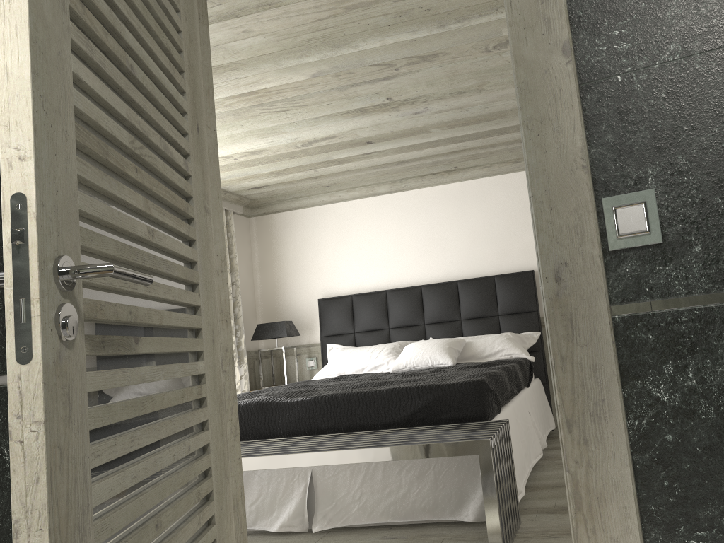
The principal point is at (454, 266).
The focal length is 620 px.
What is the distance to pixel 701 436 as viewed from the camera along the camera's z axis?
1379mm

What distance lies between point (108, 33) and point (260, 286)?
604 centimetres

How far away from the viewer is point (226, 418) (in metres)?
1.97

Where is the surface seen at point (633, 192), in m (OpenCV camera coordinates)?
(0.42, -0.18, 1.46)

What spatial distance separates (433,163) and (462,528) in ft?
12.4

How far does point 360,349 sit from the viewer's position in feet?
20.5

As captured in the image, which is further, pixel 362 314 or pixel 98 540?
pixel 362 314

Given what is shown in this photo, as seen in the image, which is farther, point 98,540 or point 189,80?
point 189,80

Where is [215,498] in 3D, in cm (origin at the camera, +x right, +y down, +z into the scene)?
(-69, 66, 177)

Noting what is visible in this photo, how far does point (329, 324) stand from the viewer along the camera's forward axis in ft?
22.2

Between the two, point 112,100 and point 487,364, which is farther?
point 487,364

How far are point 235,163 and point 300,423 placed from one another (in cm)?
276

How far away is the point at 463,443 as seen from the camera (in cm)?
289

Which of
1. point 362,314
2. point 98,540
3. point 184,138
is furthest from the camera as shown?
point 362,314

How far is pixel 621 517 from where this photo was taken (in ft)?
4.66

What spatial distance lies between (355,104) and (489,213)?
245 cm

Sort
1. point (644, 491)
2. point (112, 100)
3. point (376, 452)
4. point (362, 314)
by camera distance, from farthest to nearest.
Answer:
point (362, 314) → point (376, 452) → point (644, 491) → point (112, 100)

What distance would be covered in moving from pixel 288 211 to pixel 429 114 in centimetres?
291

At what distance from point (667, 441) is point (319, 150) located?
457 centimetres

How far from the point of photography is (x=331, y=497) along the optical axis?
143 inches

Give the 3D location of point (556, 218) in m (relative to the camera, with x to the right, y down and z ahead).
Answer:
(0.25, -0.12, 1.52)

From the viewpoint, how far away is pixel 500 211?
21.5 ft

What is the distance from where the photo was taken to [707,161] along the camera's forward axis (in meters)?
1.41
